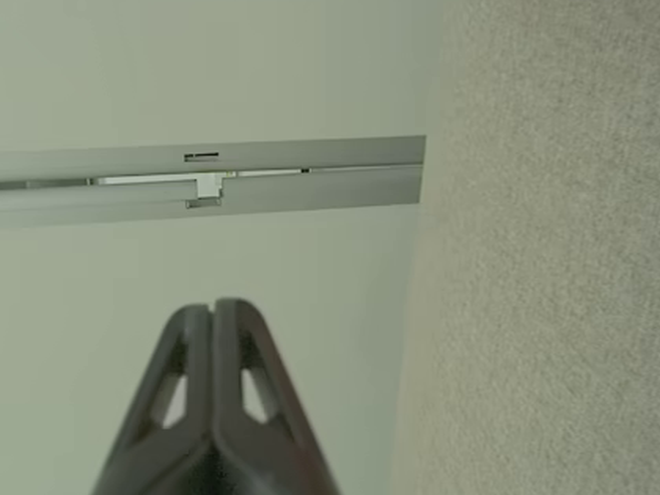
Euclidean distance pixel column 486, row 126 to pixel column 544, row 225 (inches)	1.9
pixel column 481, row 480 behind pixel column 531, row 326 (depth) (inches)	2.1
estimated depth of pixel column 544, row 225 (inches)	9.6
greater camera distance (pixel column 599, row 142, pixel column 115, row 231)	pixel column 115, row 231
